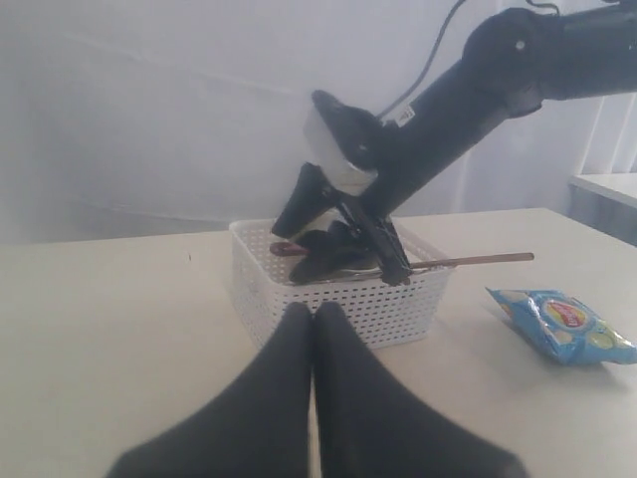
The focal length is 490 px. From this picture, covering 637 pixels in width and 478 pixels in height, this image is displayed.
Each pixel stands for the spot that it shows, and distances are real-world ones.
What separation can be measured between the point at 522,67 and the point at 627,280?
0.617 meters

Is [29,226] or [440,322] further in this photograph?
[29,226]

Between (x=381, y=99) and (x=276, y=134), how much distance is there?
9.36 inches

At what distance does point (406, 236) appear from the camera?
0.623m

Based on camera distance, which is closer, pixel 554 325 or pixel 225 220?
pixel 554 325

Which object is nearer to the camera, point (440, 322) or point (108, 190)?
point (440, 322)

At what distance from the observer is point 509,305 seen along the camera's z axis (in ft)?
1.989

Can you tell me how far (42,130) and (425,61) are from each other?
712mm

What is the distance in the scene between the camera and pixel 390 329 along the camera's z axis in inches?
20.41

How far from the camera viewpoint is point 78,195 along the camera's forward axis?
798 millimetres

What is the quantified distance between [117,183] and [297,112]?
1.110 feet

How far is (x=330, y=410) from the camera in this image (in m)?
0.077

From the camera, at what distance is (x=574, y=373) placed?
1.740 feet

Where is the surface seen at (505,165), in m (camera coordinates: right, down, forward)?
(0.507, -0.138, 1.327)

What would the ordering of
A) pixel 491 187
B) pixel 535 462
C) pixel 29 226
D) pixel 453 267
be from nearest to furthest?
pixel 535 462 < pixel 453 267 < pixel 29 226 < pixel 491 187

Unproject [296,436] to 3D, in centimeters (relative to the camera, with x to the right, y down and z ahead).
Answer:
(-0.3, 2.8, 6.3)

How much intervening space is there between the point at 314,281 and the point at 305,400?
38.9 cm

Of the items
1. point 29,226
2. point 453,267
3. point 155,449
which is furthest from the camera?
point 29,226

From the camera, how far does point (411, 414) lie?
6.9cm

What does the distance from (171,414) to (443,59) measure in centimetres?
88.4

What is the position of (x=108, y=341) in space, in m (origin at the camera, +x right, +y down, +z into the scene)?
(-0.197, 0.118, 0.468)

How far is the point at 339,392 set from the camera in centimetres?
7.6

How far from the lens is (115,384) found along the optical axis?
41.5 cm
